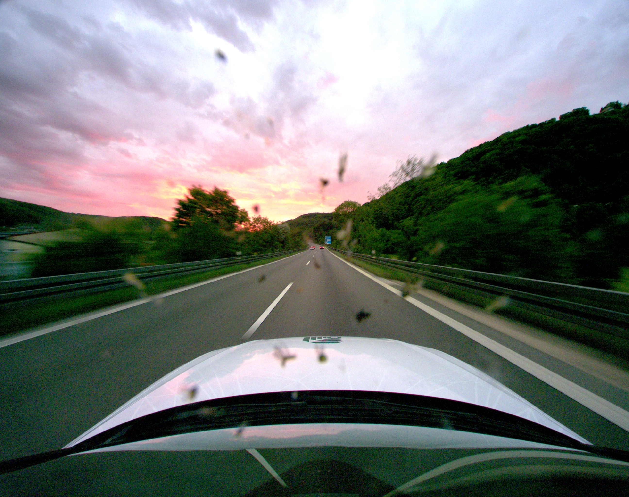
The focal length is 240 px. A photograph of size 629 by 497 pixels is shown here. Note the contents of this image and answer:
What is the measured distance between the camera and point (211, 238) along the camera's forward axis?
19939 millimetres

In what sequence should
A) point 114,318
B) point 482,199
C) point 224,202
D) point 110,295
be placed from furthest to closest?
point 224,202, point 482,199, point 110,295, point 114,318

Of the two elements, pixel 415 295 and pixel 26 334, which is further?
pixel 415 295

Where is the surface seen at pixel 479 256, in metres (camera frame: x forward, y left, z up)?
(17.72, -12.11, -0.70)

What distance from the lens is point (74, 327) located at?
4.66 meters

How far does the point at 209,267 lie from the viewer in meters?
13.1

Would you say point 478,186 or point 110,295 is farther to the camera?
point 478,186

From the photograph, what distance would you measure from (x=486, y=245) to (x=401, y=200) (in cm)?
2490

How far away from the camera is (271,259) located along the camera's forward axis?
96.4ft

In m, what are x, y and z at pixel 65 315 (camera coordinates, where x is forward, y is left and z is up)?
(5.43, 5.83, -1.55)

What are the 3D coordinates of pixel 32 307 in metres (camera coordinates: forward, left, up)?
(5.16, 6.28, -1.30)

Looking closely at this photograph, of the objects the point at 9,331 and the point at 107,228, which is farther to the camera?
the point at 107,228

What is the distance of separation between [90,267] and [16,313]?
521 centimetres

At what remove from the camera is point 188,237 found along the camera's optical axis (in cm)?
1759

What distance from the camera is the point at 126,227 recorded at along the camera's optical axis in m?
11.4

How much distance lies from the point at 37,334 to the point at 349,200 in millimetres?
78606

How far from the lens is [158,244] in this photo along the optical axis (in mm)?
17509

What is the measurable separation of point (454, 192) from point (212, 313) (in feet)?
118

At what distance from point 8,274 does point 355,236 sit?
6588 centimetres

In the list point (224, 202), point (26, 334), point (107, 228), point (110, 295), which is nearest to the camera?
point (26, 334)

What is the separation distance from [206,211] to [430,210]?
30780 millimetres

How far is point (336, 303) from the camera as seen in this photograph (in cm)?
658

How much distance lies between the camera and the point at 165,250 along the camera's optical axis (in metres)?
16.3
